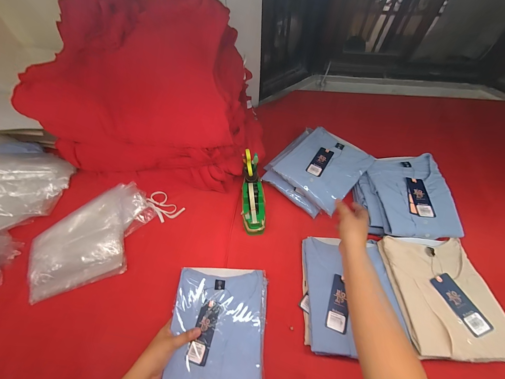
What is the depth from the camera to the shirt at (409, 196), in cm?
61.1
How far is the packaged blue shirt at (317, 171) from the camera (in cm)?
66.6
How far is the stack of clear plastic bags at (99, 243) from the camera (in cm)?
63.0
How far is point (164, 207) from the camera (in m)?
0.682
